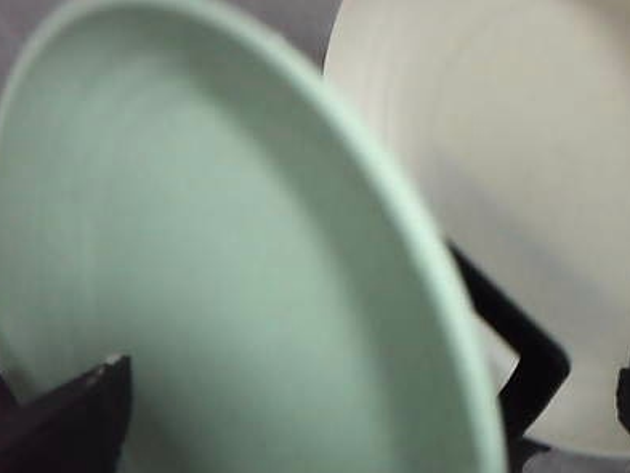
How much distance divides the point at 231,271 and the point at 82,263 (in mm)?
71

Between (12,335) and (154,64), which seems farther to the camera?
(12,335)

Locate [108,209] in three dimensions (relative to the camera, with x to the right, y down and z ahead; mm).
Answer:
(-64, -9, 234)

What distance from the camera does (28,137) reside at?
233 millimetres

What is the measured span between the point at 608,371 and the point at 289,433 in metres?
0.121

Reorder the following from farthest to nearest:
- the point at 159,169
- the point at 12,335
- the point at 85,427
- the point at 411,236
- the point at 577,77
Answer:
the point at 12,335 → the point at 577,77 → the point at 159,169 → the point at 411,236 → the point at 85,427

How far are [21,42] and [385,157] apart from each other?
37.6cm

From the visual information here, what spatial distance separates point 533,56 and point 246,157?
4.60 inches

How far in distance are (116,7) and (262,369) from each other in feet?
0.329

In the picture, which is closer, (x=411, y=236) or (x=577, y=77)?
(x=411, y=236)

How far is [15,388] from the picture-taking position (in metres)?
0.262

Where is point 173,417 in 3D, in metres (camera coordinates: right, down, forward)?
(-0.043, 0.055, 0.228)

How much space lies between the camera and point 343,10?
0.276m

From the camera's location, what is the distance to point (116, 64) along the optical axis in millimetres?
203

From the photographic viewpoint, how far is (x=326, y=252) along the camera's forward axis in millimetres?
180

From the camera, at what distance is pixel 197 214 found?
0.679ft

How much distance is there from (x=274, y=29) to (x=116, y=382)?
1.335ft

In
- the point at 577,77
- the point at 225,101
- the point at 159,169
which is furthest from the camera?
the point at 577,77

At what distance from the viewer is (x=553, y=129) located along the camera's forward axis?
0.250 meters

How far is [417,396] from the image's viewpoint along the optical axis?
6.30 inches

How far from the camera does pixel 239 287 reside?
0.656 ft

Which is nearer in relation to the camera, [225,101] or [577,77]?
[225,101]

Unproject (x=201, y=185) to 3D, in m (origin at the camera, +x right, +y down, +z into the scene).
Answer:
(-0.031, -0.014, 0.205)
